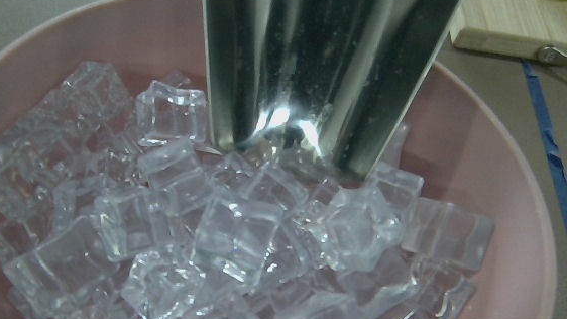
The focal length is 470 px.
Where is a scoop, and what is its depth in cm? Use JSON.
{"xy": [323, 42], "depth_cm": 18.5}
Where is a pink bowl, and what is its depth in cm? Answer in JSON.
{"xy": [473, 167], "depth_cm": 20.0}
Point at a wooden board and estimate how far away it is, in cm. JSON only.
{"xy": [502, 17], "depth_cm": 34.7}
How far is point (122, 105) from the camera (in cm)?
22.0
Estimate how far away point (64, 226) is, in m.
0.190
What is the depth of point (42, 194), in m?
0.197
